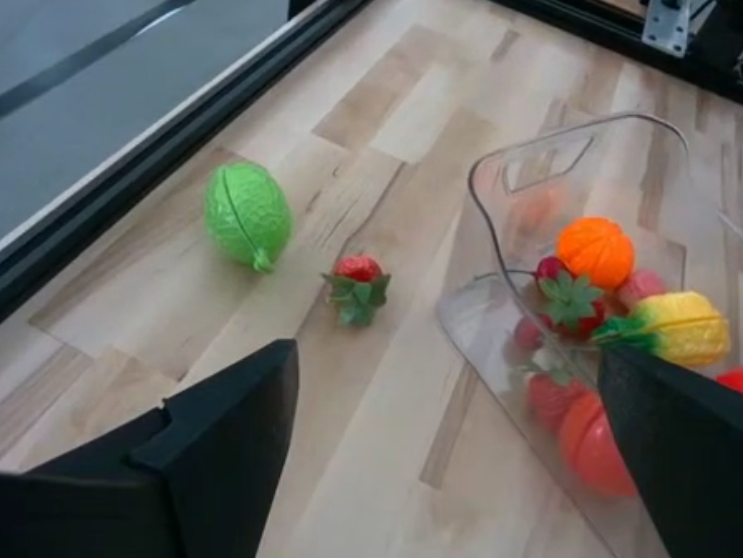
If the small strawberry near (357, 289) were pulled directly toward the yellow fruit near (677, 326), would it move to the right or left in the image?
right
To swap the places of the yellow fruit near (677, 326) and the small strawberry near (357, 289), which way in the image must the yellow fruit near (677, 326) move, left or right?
left
